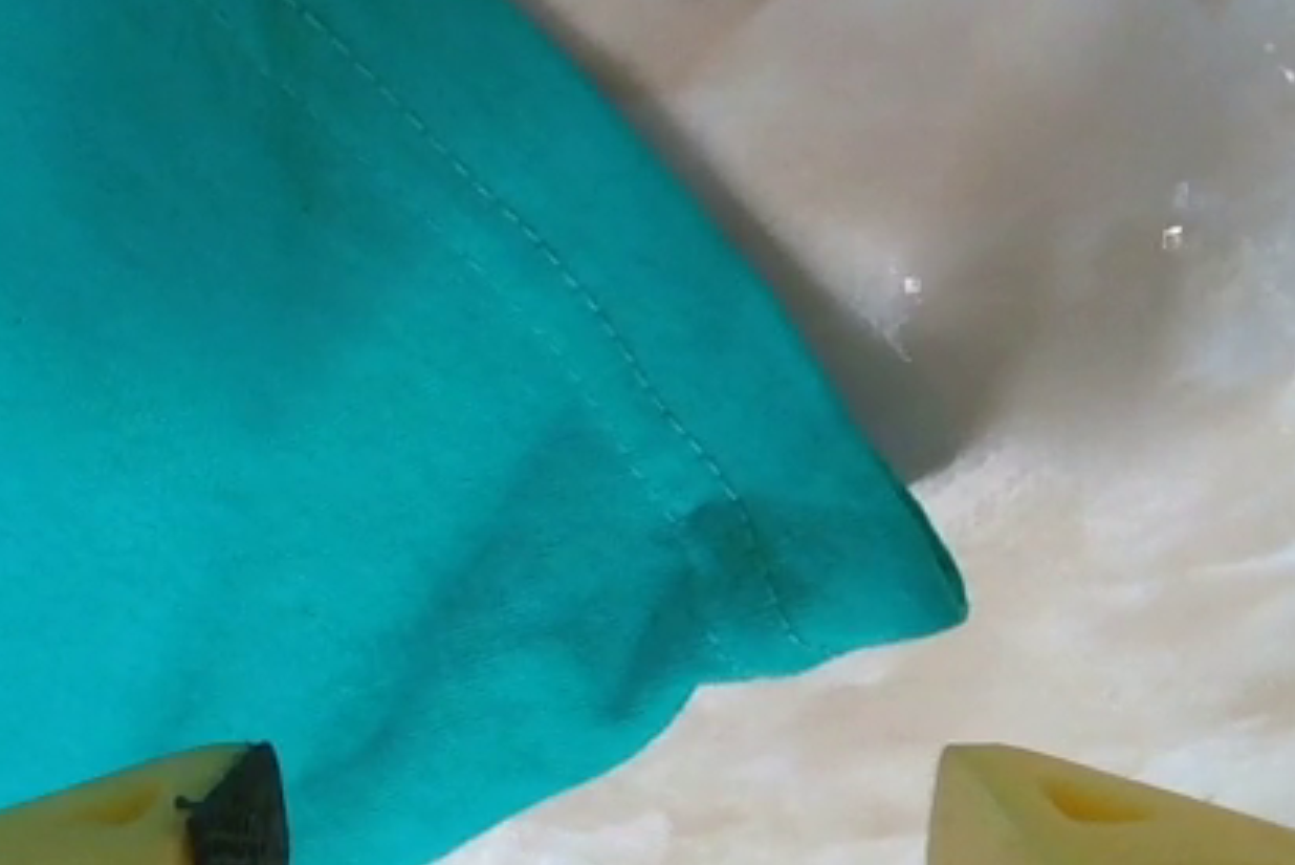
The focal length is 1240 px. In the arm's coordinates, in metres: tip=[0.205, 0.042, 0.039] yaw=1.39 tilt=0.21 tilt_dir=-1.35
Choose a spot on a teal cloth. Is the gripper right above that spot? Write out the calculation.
Teal cloth: pixel (152, 331)
Spot straight below the gripper: (661, 557)
Gap right in the picture ≈ -0.049 m
Gap up in the picture ≈ 0.019 m
Picture right, in the arm's axes = (cos(yaw), sin(yaw)) = (cos(1.39), sin(1.39)) = (0.180, 0.984)
Picture up, in the arm's axes = (-sin(yaw), cos(yaw)) = (-0.984, 0.180)
Move = gap right · picture right + gap up · picture up = -0.049 · (0.180, 0.984) + 0.019 · (-0.984, 0.180) = (-0.028, -0.045) m
Goal = tip + move = (0.205, 0.042) + (-0.028, -0.045) = (0.177, -0.003) m
Distance to move = √((-0.028)² + (-0.045)²) = 0.053 m
Lined up (within 0.02 m)? 0.053 ≥ 0.02, so no
